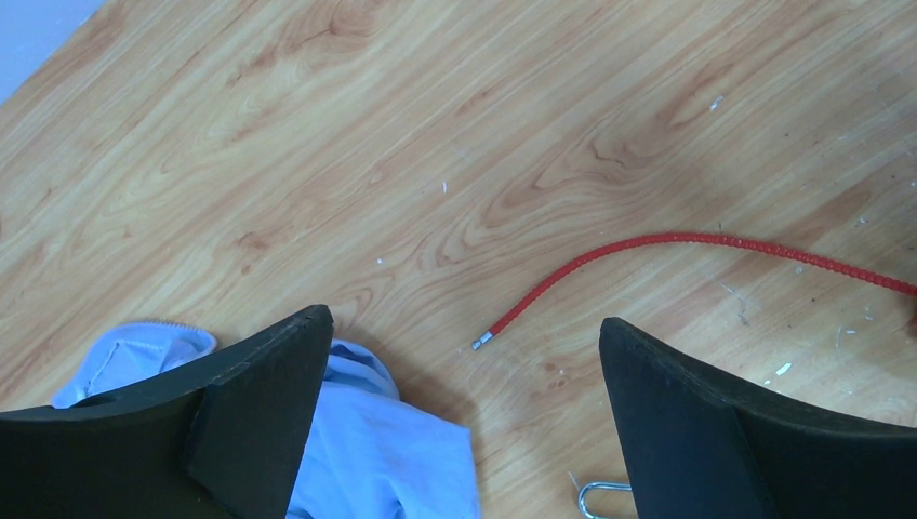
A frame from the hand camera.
Should the hand be moved left or right to match up with the crumpled pale-blue cloth seen at (368, 443)? -> Pretty sure it's left.
